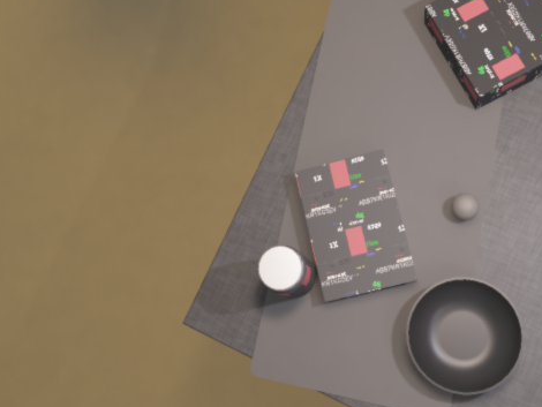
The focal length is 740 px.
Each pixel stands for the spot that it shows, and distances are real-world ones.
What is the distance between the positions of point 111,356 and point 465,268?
1.205 metres

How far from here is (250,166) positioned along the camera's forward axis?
2.014 metres

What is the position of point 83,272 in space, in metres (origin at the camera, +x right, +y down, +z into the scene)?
(-0.508, 0.188, 2.046)

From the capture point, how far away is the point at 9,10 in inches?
88.35

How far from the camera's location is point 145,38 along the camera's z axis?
2.145 m

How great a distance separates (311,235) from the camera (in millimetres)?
1075

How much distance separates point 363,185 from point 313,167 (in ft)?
0.261

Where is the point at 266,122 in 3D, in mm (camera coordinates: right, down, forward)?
(-11, -221, 2029)

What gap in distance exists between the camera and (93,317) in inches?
79.38

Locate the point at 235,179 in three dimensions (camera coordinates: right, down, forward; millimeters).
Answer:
(-95, -66, 2016)

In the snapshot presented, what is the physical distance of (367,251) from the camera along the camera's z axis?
105.6cm

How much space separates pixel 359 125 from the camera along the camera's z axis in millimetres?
1124

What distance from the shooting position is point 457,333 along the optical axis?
103.7 centimetres

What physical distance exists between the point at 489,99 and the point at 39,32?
5.100 feet

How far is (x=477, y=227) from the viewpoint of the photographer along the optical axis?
106.3 cm
